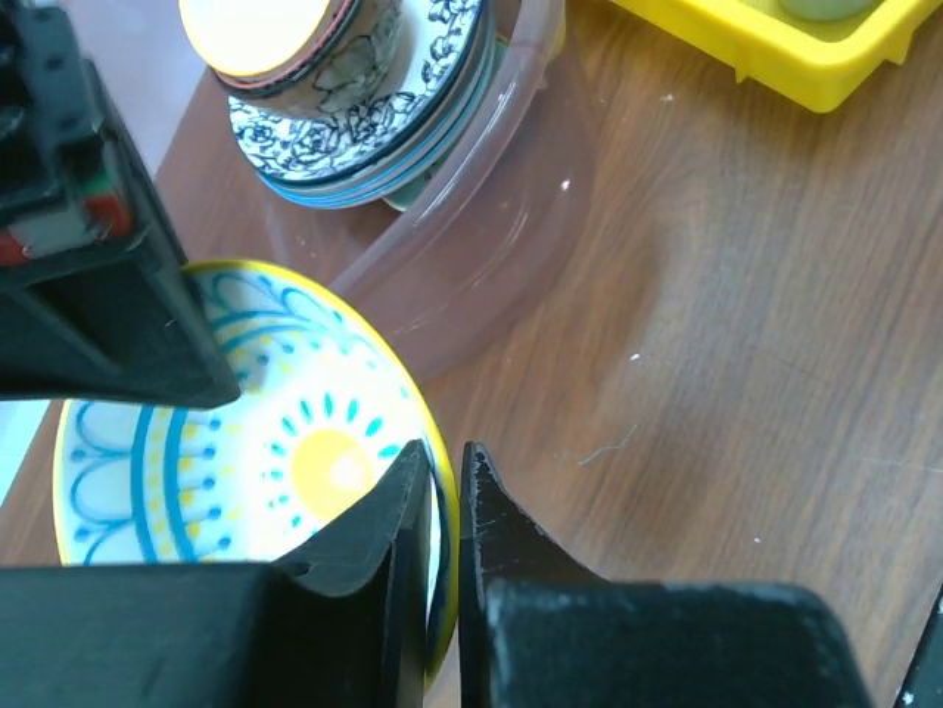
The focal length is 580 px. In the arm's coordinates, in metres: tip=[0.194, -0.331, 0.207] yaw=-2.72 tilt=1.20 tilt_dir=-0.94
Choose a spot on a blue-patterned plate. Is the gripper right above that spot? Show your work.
Blue-patterned plate: at (237, 480)
Going straight down, the gripper lands at: (631, 496)
Gap right in the image ≈ -0.078 m
Gap up in the image ≈ -0.003 m
Image right, in the arm's axes = (cos(yaw), sin(yaw)) = (cos(-2.72), sin(-2.72)) = (-0.912, -0.409)
Image up, in the arm's axes = (-sin(yaw), cos(yaw)) = (0.409, -0.912)
Move = gap right × image right + gap up × image up = -0.078 × (-0.912, -0.409) + (-0.003) × (0.409, -0.912) = (0.070, 0.035) m
New position = tip + move = (0.194, -0.331) + (0.070, 0.035) = (0.264, -0.296) m
Distance to move = √(0.070² + 0.035²) = 0.078 m
Lined up (within 0.02 m)? 0.078 ≥ 0.02, so no
